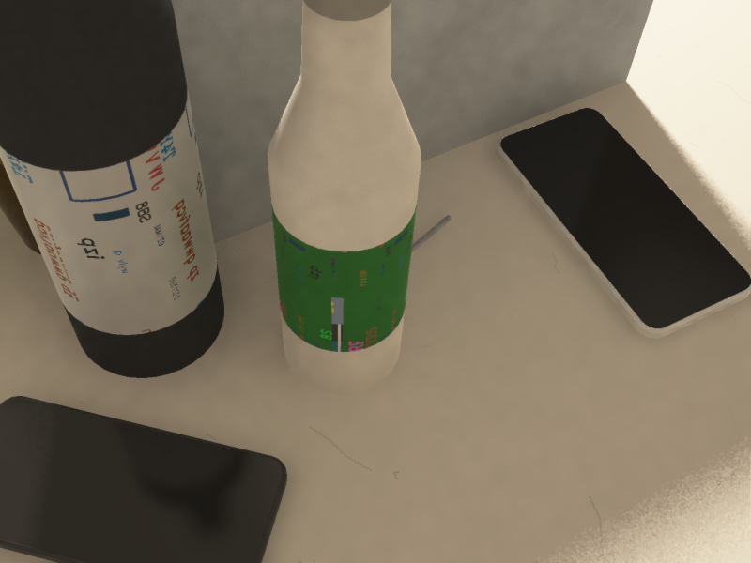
pixel (145, 266) camera distance - 38.4 cm.
point-to-point distance the phone near (623, 222)–pixel (294, 268) - 22.0 cm.
3D dist pixel (109, 257) to pixel (276, 161) - 8.4 cm.
depth to the phone near (623, 222) - 51.2 cm.
